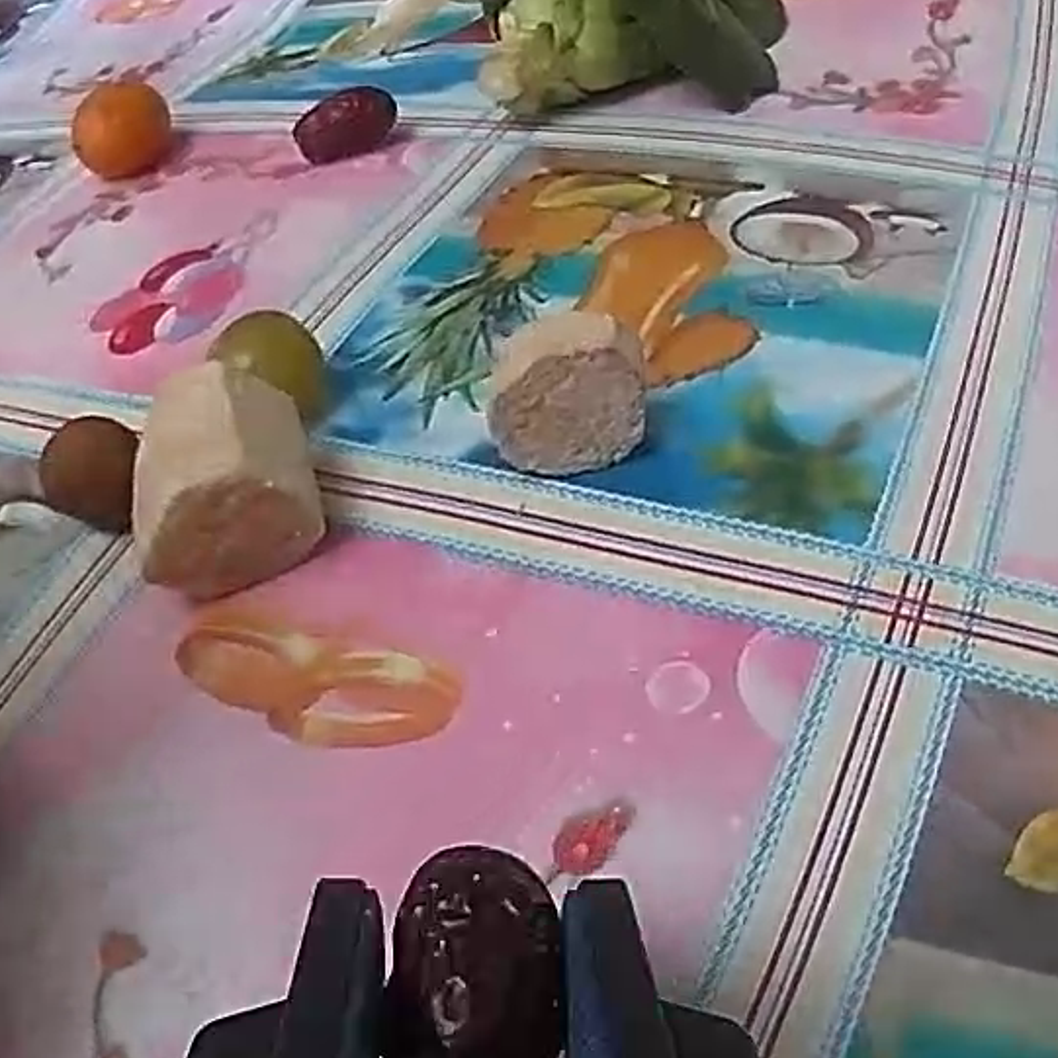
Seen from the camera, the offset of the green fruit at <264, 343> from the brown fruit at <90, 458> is 1.3 in right, 0.9 in up and 0.4 in forward.
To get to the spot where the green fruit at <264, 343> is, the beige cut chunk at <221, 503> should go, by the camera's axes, 0.1 in right, 1.4 in up and 1.3 in forward.
